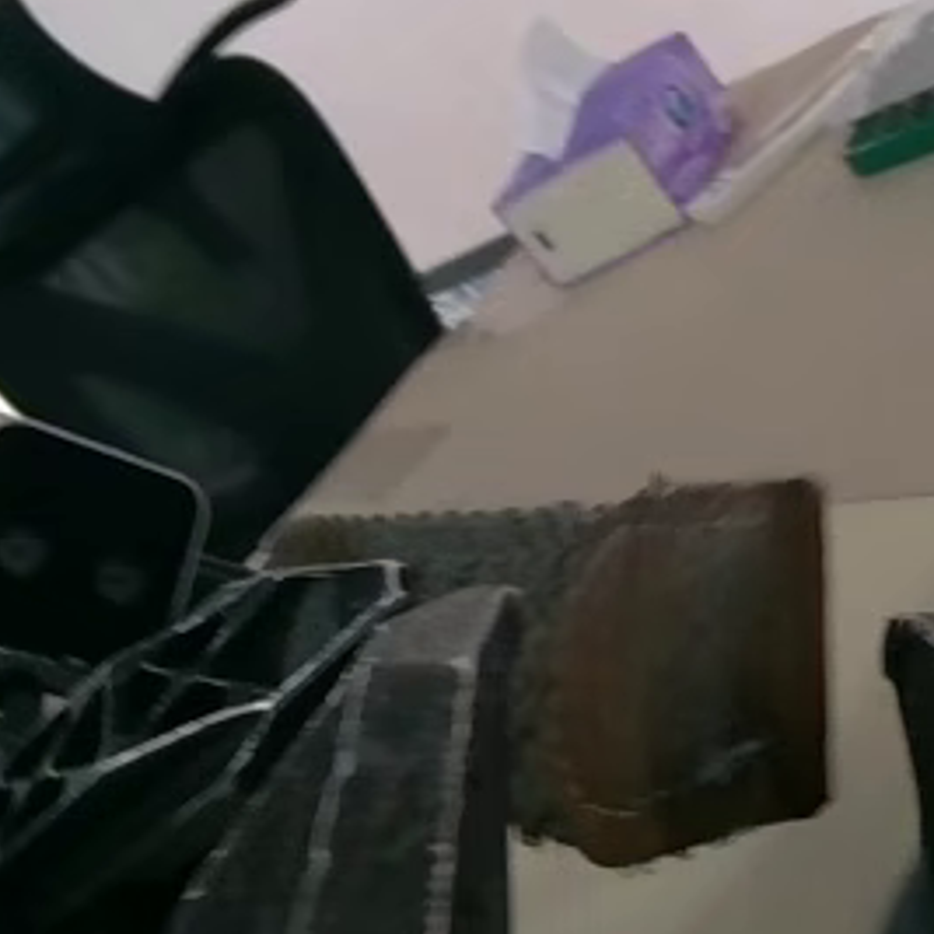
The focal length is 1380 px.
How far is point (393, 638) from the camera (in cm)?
8.6
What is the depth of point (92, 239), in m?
1.045
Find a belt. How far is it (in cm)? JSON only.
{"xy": [676, 648], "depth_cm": 12.8}
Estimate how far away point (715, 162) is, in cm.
75.1
